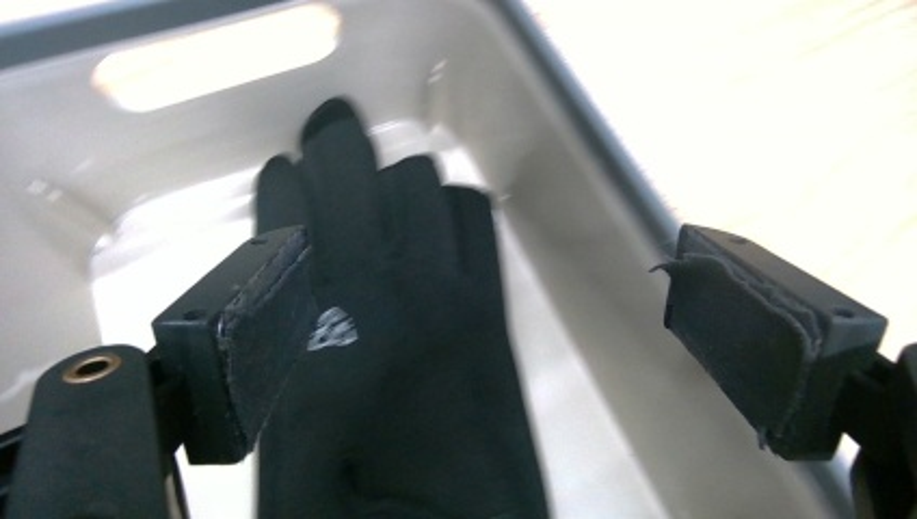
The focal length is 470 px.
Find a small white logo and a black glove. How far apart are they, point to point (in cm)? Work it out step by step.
Small white logo: pixel (336, 327), depth: about 20.7 cm
Black glove: pixel (396, 437), depth: about 19.2 cm
Gap in the image plane: about 5.2 cm
Depth gap = 20.7 - 19.2 = 1.5 cm
Distance = sqrt(gap in the image plane^2 + depth gap^2) = sqrt(5.2^2 + 1.5^2) = 5.4 cm
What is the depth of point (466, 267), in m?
0.22
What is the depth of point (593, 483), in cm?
19.1
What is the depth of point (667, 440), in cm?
17.8
